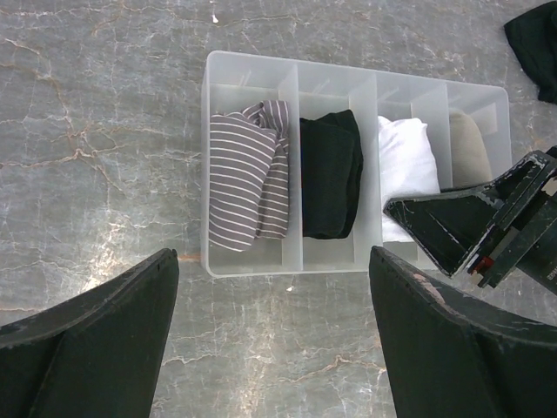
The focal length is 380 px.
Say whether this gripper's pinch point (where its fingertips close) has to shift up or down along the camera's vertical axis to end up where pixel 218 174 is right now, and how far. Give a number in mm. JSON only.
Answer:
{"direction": "up", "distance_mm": 44}

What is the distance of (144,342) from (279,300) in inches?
9.28

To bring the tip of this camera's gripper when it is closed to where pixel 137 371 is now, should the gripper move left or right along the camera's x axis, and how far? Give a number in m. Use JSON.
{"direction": "left", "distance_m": 0.037}

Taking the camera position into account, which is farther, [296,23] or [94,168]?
[296,23]

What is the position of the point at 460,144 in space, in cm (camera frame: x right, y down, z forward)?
(16.8, -5.9, 34.5)

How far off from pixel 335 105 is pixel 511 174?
167 millimetres

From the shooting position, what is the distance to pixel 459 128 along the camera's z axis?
0.347 meters

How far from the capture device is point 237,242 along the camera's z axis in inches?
11.51

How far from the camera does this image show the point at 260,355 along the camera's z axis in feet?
1.078

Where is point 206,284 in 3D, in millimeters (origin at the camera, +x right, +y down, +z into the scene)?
(-62, 64, 321)

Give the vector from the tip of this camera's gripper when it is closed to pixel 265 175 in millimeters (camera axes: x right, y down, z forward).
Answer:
(-8, -46, 149)

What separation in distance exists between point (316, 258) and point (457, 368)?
0.277 metres

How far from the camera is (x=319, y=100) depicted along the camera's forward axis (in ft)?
1.147

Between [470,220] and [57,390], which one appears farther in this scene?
[470,220]

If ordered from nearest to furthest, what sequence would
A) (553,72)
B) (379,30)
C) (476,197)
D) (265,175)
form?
(476,197), (265,175), (379,30), (553,72)

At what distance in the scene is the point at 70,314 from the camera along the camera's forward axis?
0.083 meters

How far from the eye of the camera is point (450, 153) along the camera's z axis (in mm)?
345

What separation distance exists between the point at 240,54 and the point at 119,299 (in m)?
0.258

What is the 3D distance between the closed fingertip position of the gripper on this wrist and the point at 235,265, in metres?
0.186

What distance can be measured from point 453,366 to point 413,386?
0.027 metres

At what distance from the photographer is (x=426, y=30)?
41.2 centimetres

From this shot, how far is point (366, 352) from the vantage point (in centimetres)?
35.7

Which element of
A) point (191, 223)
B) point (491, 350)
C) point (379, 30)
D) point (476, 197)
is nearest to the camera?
point (491, 350)

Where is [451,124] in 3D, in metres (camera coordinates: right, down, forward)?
(0.161, -0.079, 0.350)

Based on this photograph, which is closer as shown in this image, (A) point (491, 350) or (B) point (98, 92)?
(A) point (491, 350)

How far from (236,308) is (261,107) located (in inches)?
6.86

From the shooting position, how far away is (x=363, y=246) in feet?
1.125
